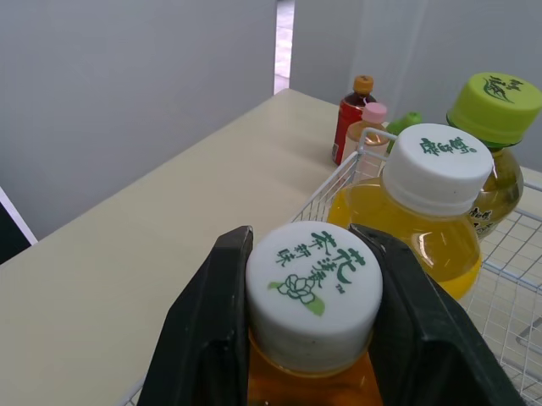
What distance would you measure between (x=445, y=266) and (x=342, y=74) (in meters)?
0.877

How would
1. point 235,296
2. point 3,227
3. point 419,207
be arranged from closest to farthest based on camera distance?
point 235,296
point 419,207
point 3,227

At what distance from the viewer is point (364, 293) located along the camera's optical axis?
68 millimetres

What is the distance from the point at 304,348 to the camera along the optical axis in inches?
2.61

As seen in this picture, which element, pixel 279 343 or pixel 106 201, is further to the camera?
pixel 106 201

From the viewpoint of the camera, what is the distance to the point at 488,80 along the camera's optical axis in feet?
0.480

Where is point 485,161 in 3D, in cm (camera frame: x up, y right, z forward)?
(1.2, 6.4, 9.8)

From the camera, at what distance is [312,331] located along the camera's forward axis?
64 mm

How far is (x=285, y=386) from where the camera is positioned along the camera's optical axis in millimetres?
75

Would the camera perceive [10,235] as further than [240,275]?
Yes

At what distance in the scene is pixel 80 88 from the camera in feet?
1.789

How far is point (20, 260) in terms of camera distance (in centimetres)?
44.6

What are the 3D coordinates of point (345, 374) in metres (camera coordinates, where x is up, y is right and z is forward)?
(-0.039, 0.016, 0.075)

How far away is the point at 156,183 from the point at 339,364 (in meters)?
0.541

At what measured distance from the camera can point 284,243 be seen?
7.9cm

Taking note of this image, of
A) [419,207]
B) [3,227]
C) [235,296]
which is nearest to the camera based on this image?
[235,296]

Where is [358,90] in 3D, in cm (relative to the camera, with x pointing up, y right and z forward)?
(17.2, 13.1, 50.4)

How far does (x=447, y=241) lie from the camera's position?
109 mm

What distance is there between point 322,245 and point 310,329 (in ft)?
0.067

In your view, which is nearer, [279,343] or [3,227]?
[279,343]

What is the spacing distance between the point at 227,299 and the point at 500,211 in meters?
0.164

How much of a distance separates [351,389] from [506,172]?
14.4 centimetres

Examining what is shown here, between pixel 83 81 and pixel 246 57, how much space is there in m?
0.409
